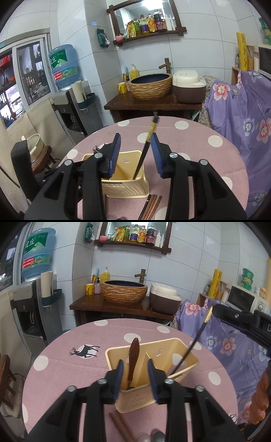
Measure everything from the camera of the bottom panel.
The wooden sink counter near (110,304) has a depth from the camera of 27.6 in.
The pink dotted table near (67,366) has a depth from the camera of 10.3 in.
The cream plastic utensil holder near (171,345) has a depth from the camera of 7.8 in.
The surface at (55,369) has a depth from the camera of 9.4 in.
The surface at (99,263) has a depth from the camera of 33.0 in.
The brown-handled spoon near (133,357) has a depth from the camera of 5.9 in.
